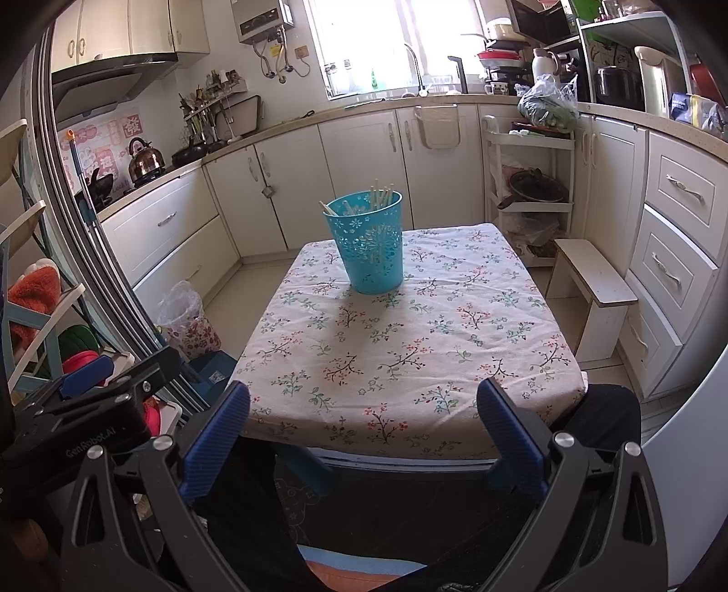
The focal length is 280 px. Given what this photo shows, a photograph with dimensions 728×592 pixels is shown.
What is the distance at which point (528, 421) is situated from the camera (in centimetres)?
8.0

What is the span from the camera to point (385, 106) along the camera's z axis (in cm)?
101.7

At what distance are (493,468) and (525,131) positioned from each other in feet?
3.543

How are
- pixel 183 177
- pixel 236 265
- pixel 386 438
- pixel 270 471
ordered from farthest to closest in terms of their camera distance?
pixel 236 265 → pixel 183 177 → pixel 270 471 → pixel 386 438

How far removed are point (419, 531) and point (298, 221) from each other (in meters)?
1.489

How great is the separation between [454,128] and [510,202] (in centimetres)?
38.0

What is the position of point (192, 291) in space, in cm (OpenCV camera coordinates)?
(-72.5, -5.6, 102.2)

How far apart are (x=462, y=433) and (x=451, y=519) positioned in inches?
17.09

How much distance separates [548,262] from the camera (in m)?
1.089

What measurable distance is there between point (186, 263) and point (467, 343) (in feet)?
4.670

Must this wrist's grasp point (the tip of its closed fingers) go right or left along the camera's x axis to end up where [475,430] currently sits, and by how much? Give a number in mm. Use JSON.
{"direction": "right", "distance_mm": 123}

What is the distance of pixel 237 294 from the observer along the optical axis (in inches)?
58.26

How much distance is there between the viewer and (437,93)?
1.211 m

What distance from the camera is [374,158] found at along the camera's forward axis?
1195 millimetres

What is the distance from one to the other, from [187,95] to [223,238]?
1264 mm

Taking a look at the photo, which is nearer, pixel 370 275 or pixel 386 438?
pixel 386 438

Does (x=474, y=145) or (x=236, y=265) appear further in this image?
(x=236, y=265)

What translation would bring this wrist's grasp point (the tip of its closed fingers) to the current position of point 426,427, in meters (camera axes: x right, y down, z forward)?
(0.069, 0.101, 0.157)

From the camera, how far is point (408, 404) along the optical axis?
1.025 feet

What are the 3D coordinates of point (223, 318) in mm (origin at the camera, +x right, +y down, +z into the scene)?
(-732, 73, 1325)

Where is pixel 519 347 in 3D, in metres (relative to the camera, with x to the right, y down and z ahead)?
(0.212, 0.058, 0.335)

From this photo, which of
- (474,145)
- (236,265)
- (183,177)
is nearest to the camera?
(474,145)

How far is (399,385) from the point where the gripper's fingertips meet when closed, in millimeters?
222

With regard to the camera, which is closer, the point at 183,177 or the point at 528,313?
the point at 528,313

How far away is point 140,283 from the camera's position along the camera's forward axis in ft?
3.142

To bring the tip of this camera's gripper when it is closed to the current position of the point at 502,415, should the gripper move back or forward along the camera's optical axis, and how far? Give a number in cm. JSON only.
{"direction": "back", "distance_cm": 3.9}

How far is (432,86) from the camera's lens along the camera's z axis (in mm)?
1238
